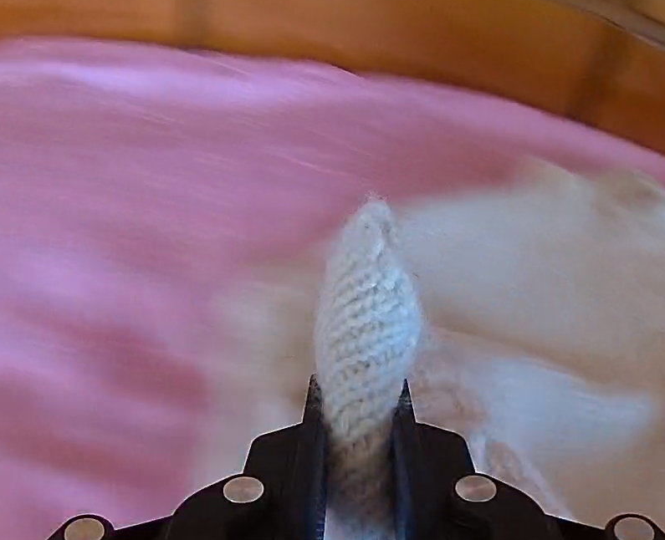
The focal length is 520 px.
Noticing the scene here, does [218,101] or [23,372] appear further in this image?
[218,101]

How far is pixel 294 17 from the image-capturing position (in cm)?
44.0

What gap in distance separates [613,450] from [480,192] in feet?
0.582

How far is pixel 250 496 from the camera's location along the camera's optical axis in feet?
0.247

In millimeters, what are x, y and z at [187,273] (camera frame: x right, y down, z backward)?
(-76, 2, -269)

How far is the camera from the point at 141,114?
1.165 feet

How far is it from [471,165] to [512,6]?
17.0 centimetres

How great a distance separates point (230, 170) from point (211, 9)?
220 millimetres

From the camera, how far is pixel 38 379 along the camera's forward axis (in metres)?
0.215

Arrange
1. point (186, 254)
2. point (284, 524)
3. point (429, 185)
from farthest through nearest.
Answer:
point (429, 185), point (186, 254), point (284, 524)

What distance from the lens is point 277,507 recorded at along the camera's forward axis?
77mm

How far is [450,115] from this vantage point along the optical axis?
411 mm

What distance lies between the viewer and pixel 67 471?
189 mm

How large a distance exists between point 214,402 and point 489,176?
0.251m

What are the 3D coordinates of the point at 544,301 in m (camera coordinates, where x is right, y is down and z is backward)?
(0.113, 0.017, -0.263)

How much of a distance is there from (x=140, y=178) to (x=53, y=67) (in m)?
0.198

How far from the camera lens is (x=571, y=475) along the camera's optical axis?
0.623 ft

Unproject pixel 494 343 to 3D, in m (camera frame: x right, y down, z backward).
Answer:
(0.076, 0.035, -0.235)

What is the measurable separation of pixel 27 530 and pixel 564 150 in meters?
0.452

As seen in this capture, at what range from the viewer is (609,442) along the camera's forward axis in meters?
0.200

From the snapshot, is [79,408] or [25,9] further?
[25,9]

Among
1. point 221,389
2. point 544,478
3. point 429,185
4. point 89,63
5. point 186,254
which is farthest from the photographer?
point 89,63

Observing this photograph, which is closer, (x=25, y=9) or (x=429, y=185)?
(x=429, y=185)
